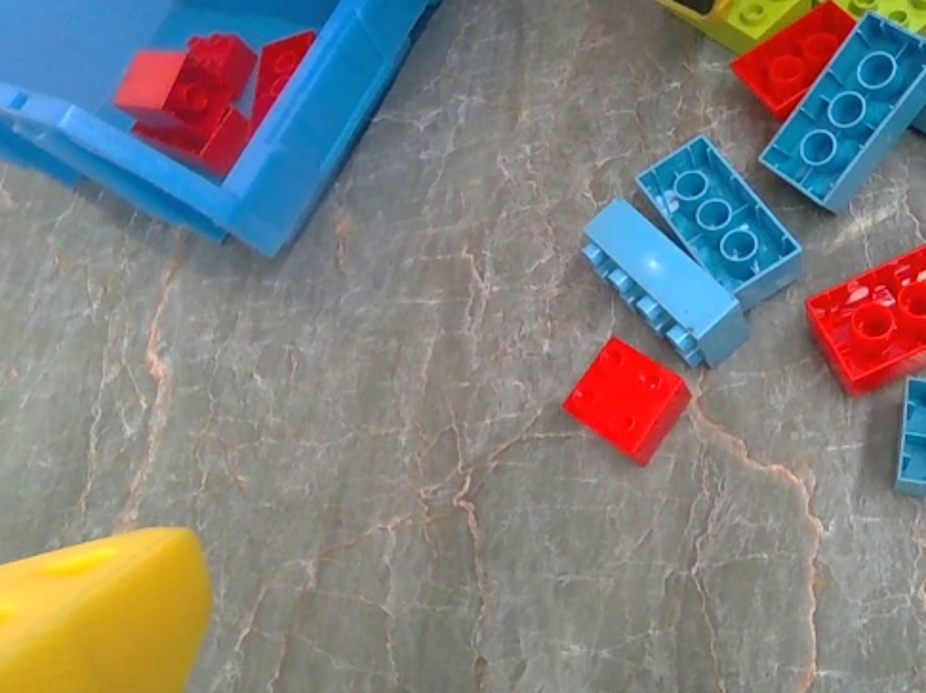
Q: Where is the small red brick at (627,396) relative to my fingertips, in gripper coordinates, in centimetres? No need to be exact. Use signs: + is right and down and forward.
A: [2, 7, 15]
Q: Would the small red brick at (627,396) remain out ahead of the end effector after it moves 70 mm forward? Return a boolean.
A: true
